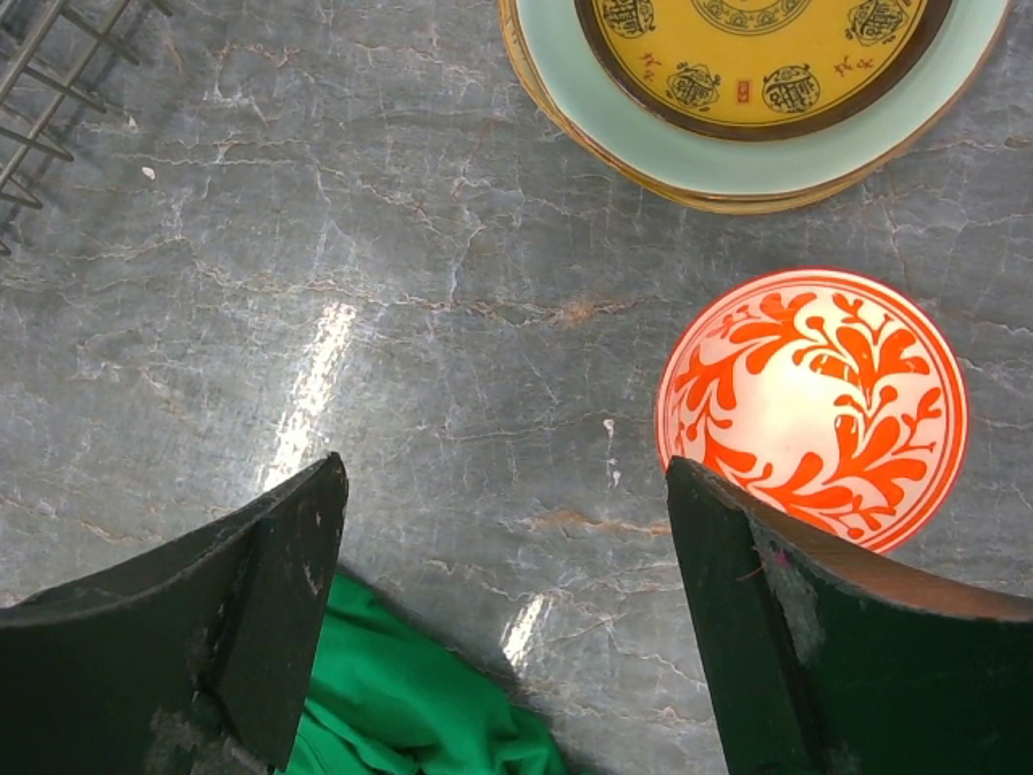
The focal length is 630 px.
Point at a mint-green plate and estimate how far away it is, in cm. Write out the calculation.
Pixel: (646, 136)
Endpoints: (539, 107), (949, 107)
Size in pixels = 949 - 539 = 410 px
Physical size ≈ 16.4 cm
Depth = focal length · physical size / size in pixels = 630 · 16.4 / 410 = 25.2 cm
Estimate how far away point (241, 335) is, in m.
0.32
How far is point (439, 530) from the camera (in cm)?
31.3
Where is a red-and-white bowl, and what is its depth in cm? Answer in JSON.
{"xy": [811, 406], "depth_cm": 27.8}
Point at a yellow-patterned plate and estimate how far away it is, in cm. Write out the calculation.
Pixel: (759, 49)
Endpoints: (606, 70), (909, 70)
Size in pixels = 909 - 606 = 303 px
Physical size ≈ 12.1 cm
Depth = focal length · physical size / size in pixels = 630 · 12.1 / 303 = 25.2 cm
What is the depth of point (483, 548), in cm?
31.1
